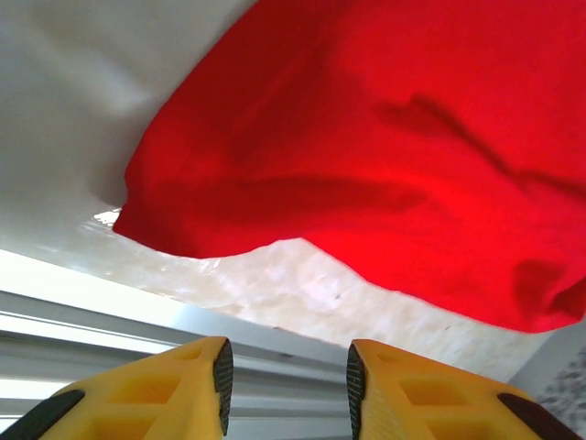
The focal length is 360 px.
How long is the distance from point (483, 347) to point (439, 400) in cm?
41.7

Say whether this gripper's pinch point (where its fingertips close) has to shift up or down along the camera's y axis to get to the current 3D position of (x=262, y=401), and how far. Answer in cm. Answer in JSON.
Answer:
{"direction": "down", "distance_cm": 7.3}

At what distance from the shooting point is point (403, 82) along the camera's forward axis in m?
0.134

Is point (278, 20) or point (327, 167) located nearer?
point (278, 20)

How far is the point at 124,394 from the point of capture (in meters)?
0.066

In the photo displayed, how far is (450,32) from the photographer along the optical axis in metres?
0.133

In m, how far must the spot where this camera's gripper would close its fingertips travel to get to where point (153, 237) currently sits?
0.053

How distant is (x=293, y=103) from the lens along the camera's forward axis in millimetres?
116

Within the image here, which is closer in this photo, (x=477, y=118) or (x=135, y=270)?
(x=135, y=270)

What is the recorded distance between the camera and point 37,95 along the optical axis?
0.086m

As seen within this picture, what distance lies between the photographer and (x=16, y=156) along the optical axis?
90 mm

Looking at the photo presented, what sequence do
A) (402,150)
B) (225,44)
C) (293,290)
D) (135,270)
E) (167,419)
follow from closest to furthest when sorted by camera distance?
(167,419) → (225,44) → (135,270) → (402,150) → (293,290)

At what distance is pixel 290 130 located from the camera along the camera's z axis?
0.120 meters

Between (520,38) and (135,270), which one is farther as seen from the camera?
(520,38)

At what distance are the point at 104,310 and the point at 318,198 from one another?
89 mm

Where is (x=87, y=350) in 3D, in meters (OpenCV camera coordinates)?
(-0.075, 0.048, 0.135)

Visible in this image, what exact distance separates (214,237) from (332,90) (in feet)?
0.204

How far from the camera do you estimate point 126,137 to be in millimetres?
102

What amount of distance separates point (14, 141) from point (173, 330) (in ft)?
0.300

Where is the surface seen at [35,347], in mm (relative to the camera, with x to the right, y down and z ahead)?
(-88, 44, 125)

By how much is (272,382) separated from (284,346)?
0.034 metres

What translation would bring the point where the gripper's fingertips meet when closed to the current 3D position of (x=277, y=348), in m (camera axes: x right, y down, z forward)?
(-0.006, 0.034, 0.103)

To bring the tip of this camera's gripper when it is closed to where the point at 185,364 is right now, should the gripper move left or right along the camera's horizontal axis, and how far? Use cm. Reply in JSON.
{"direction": "left", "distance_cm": 2.2}

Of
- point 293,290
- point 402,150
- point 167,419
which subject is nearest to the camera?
point 167,419

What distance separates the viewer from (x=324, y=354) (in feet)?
0.739

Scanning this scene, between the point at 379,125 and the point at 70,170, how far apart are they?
10.5 cm

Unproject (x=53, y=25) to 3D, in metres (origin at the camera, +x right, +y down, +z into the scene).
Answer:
(-0.053, -0.045, 0.081)
